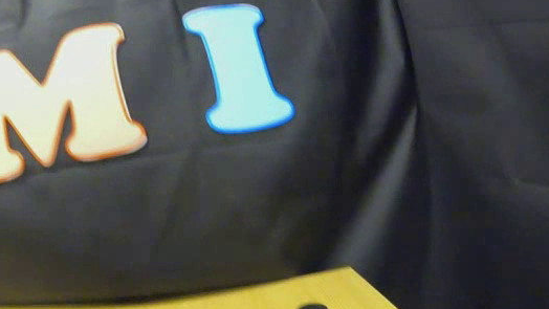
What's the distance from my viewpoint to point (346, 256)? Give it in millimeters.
749 mm
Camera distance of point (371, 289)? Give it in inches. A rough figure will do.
24 in
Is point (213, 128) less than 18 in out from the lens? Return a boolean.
False
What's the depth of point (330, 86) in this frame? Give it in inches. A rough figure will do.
28 in
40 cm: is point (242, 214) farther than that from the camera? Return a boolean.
True
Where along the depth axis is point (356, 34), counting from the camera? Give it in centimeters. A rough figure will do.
74 cm
